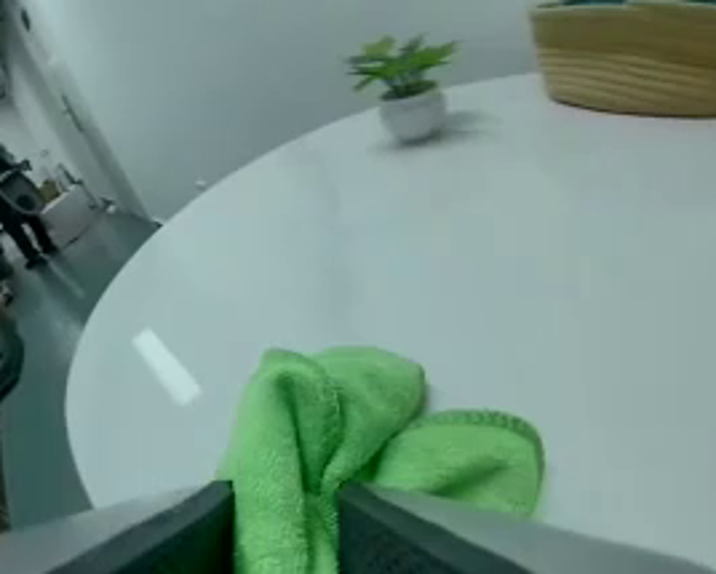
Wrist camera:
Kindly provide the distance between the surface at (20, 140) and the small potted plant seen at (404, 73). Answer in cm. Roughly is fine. 472
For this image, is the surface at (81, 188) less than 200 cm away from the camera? No
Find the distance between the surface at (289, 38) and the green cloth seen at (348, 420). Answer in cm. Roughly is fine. 83
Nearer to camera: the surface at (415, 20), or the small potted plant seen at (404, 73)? small potted plant seen at (404, 73)
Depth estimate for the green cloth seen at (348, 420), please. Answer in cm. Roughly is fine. 12
